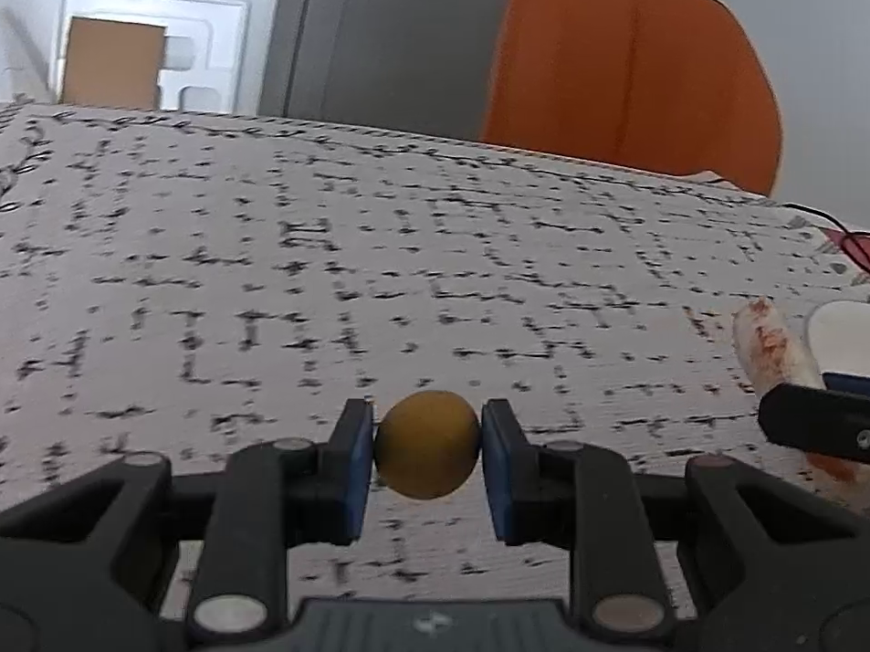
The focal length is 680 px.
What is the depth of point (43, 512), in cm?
7.4
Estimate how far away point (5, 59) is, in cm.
122.5
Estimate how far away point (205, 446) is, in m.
0.213
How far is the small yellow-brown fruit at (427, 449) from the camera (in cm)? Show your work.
Actual span ≈ 2.3 cm
Edges: (427, 391), (427, 499)
Span in the image = 499 − 391 = 108 px
Depth = focal length × actual span / span in the image = 680 × 2.3 / 108 = 14.5 cm
